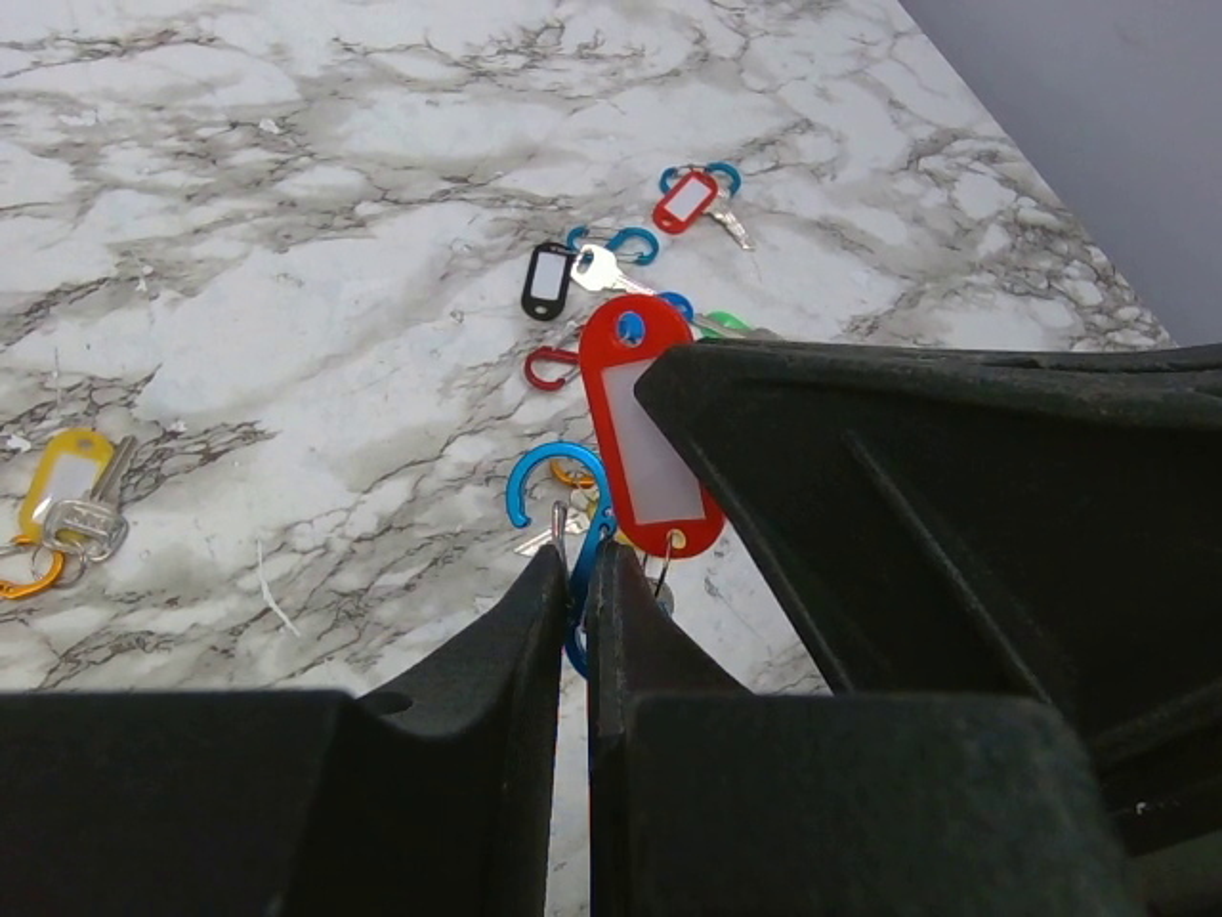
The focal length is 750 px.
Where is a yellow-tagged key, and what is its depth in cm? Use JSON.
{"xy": [73, 463], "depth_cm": 28.5}
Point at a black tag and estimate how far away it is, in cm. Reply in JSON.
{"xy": [545, 291], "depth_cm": 38.3}
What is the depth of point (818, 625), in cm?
11.3
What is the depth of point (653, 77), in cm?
49.1
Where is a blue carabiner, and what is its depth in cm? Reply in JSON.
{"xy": [579, 234], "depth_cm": 40.5}
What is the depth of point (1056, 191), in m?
0.575
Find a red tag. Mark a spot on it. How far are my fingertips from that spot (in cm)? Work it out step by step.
Where the fingertips would meet: pixel (581, 561), depth ≈ 14.9 cm
Red tag: pixel (663, 505), depth ≈ 14.1 cm
Forward = object depth - fingertip depth = 14.1 - 14.9 = -0.8 cm
Right of the fingertips ≈ 1.6 cm
Down from the fingertips ≈ -1.2 cm
Distance = √(forward² + right² + down²) = √((-0.8)² + 1.6² + (-1.2)²) = 2.2 cm
